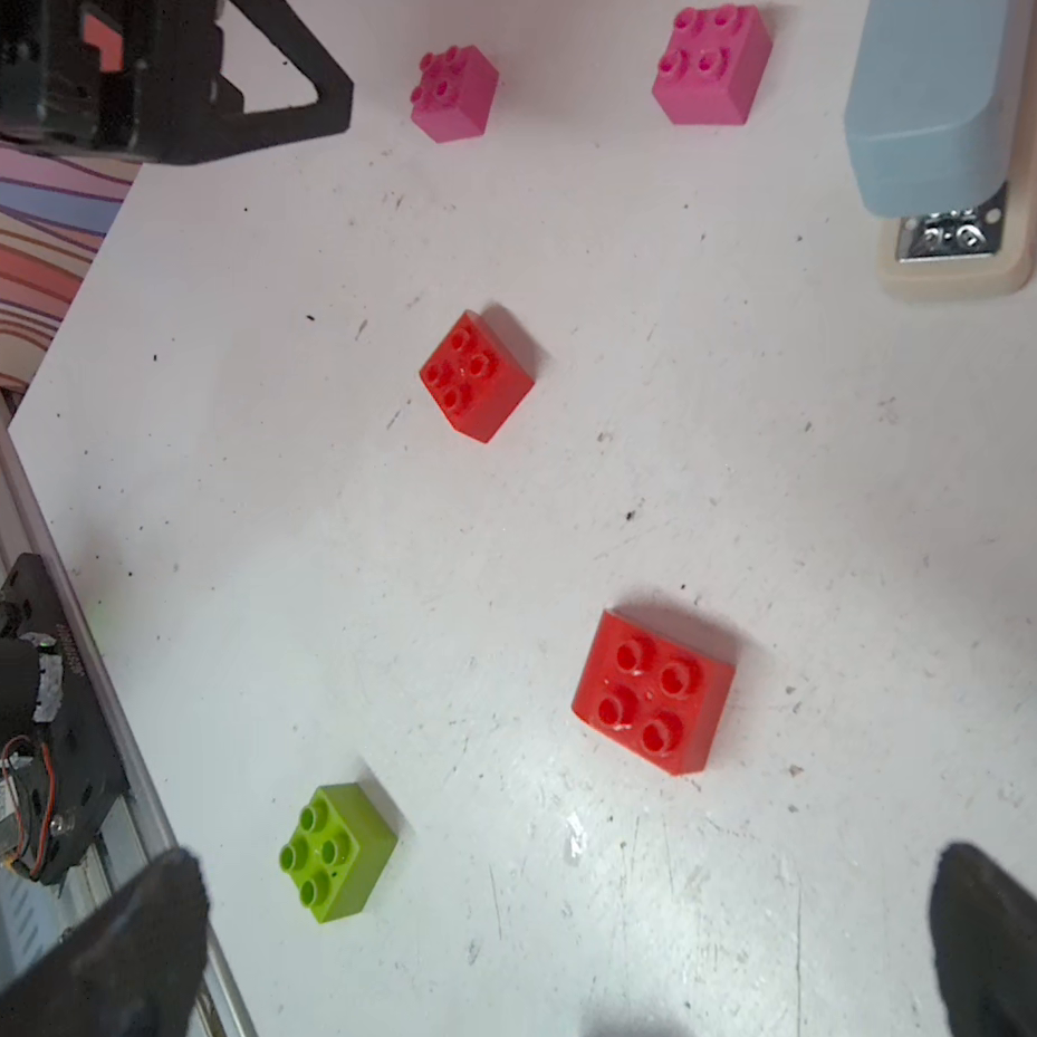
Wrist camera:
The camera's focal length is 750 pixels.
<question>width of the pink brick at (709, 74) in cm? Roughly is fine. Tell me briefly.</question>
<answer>I'd estimate 4 cm.</answer>
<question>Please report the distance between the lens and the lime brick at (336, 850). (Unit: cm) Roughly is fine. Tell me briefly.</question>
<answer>27 cm, roughly.</answer>
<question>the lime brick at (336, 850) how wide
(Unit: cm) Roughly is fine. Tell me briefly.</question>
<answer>4 cm</answer>
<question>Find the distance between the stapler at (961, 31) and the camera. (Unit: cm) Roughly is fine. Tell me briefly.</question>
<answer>Maybe 17 cm.</answer>
